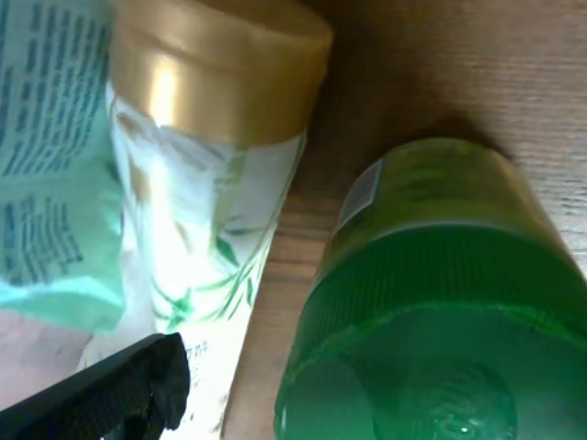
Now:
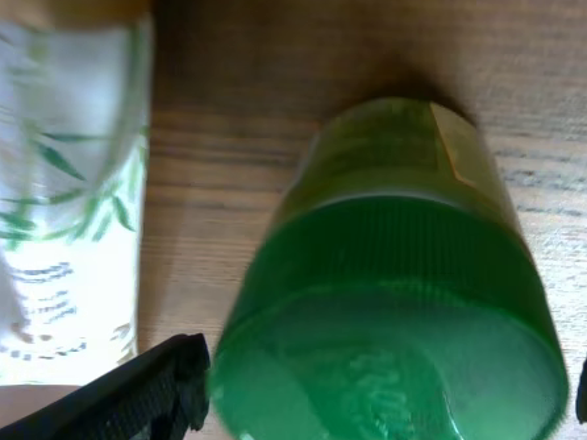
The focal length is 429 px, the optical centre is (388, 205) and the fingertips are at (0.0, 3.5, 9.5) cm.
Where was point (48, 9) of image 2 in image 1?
[252, 131]
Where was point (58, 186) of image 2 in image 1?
[220, 273]
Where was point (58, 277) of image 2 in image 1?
[196, 355]
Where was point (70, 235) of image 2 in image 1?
[216, 315]
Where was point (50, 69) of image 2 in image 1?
[244, 177]
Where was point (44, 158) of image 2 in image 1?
[218, 251]
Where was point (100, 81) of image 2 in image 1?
[270, 183]
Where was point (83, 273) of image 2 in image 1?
[212, 350]
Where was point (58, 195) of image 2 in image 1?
[218, 281]
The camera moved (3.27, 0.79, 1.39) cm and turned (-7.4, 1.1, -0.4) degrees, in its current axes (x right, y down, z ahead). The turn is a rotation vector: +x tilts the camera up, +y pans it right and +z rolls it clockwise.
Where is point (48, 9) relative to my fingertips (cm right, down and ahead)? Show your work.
Same point in image 1: (252, 131)
Lens distortion: small
Corrected for the turn = (252, 131) rotated by (7.4, -1.1, 0.4) degrees = (239, 71)
Parallax in x = 239 - 48 = 191 px
Pixels from centre = 239 - 388 = -149 px
Depth = (focal length * move right - pixels from centre * move ahead) / parallax = (429 * 3.27 - (-149) * 1.39) / 191 = (1402.83 - (-207.11)) / 191 = 1609.94 / 191 = 8.4 cm
Right of the camera = (x - centre x) * depth / focal length = (48 - 388) * 8.4 / 429 = -6.7 cm
Down from the camera = (y - centre y) * depth / focal length = (9 - 205) * 8.4 / 429 = -3.8 cm
Offset = (right, down, depth) - fingertips = (-6.7, -3.8, 8.4) - (0.0, 3.5, 9.5) = (-6.7, -7.3, -1.1) cm
Between the fingers? no
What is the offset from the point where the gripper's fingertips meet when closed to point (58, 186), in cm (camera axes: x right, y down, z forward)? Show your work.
Same point in image 1: (220, 273)
Lens distortion: small
Corrected for the turn = (220, 273) rotated by (7.4, -1.1, 0.4) degrees = (212, 216)
Parallax in x = 212 - 58 = 154 px
Pixels from centre = 212 - 388 = -176 px
Depth = (focal length * move right - pixels from centre * move ahead) / parallax = (429 * 3.27 - (-176) * 1.39) / 154 = (1402.83 - (-244.64)) / 154 = 1647.47 / 154 = 10.7 cm
Right of the camera: about -8.4 cm
Down from the camera: about -0.5 cm
Offset = (right, down, depth) - fingertips = (-8.4, -0.5, 10.7) - (0.0, 3.5, 9.5) = (-8.4, -4.0, 1.2) cm
Between the fingers? no
